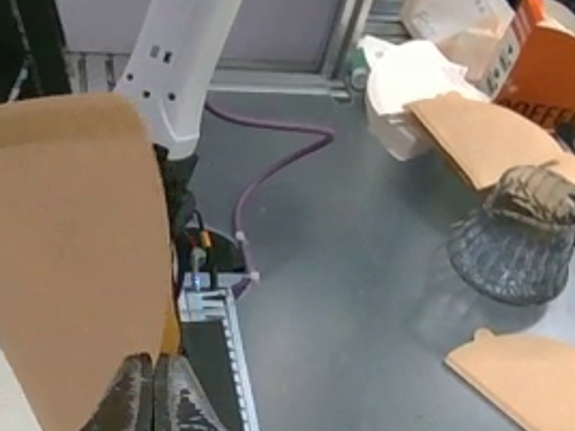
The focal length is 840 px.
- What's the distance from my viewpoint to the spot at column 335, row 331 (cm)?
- 71.1 centimeters
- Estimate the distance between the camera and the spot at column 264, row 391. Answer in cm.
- 65.0 centimeters
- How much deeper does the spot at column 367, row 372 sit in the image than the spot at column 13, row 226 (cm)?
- 51.8 centimeters
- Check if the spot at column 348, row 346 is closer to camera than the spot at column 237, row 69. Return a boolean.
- True
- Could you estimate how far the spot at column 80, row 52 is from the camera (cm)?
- 91.4 centimeters
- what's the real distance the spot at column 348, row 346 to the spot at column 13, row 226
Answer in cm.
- 55.3 centimeters
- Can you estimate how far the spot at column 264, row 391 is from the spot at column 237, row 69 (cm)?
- 42.2 centimeters
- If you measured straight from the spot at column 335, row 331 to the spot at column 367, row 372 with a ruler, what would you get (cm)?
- 4.5 centimeters
